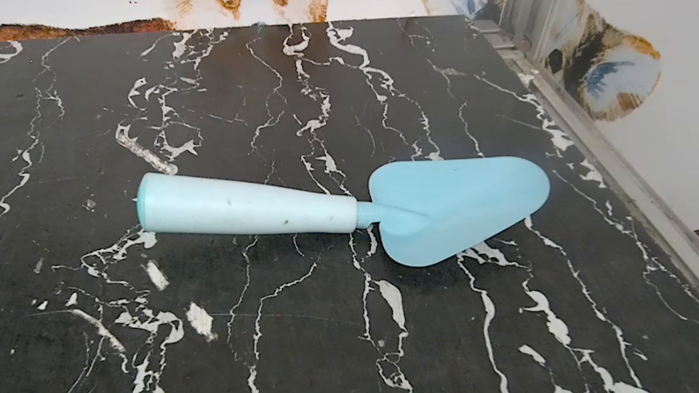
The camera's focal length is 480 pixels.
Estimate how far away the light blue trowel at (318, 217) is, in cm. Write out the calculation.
Physical size: about 18.9 cm
Edges: (142, 226), (538, 207)
Size in the image = sqrt((538 - 142)^2 + (226 - 207)^2) = 396 px
Distance = focal length * physical size / size in the image = 480 * 18.9 / 396 = 22.9 cm
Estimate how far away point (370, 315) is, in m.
0.218
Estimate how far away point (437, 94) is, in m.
0.342
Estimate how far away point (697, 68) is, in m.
0.312
